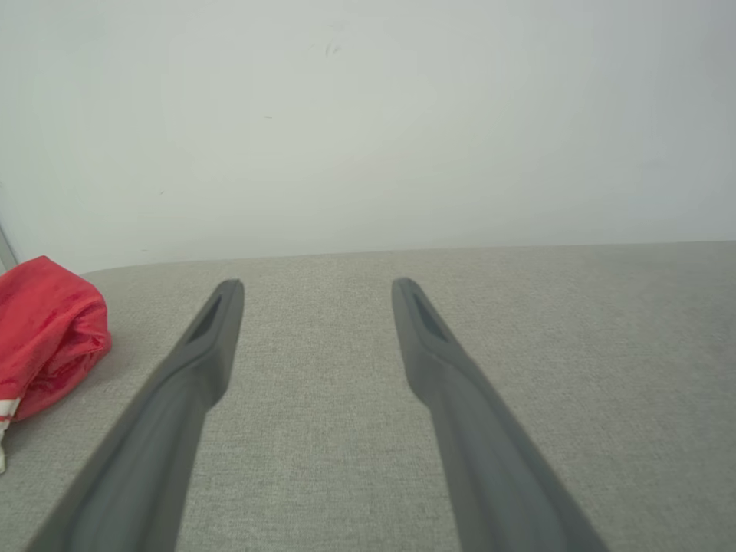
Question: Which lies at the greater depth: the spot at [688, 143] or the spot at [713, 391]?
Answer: spot at [688, 143]

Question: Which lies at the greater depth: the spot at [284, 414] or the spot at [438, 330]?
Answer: spot at [284, 414]

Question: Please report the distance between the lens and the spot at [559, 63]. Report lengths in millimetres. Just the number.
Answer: 575

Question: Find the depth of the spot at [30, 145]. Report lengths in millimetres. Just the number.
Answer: 566

